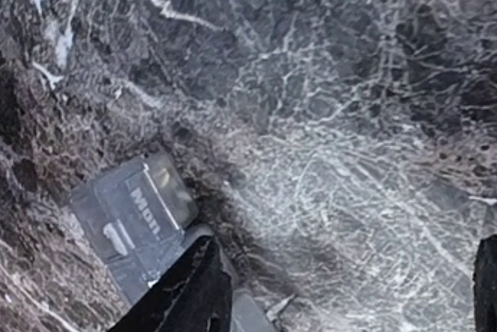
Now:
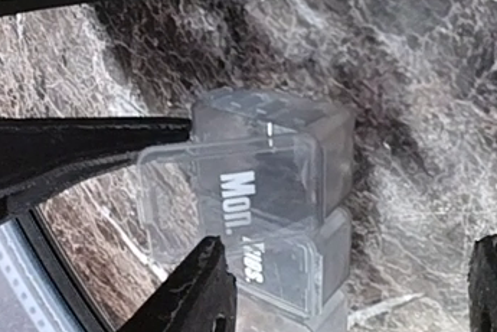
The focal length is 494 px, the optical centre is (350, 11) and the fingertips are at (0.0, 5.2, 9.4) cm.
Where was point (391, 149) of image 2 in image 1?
[229, 184]
